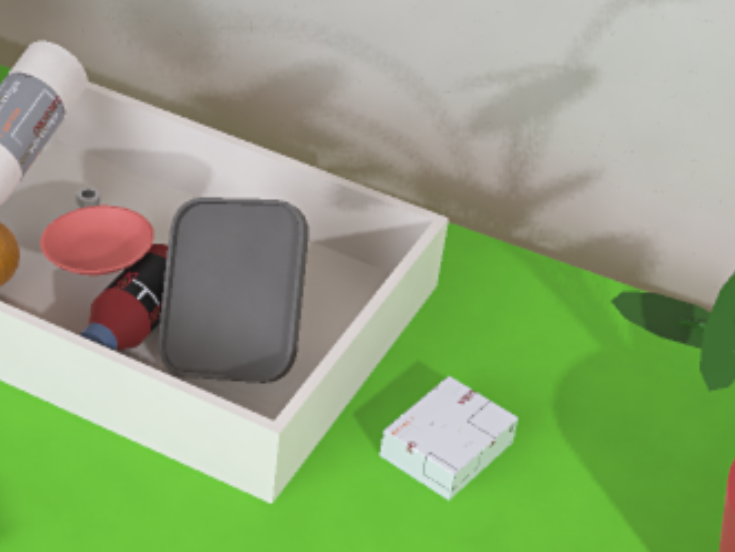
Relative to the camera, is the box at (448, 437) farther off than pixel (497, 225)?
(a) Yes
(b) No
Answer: b
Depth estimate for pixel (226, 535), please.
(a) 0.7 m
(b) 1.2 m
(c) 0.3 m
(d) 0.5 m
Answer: b
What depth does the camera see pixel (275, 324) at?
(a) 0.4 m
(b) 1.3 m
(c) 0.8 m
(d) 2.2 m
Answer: b
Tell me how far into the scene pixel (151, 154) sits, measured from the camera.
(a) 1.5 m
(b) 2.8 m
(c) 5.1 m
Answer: a
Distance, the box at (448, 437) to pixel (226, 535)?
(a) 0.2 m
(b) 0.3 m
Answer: a
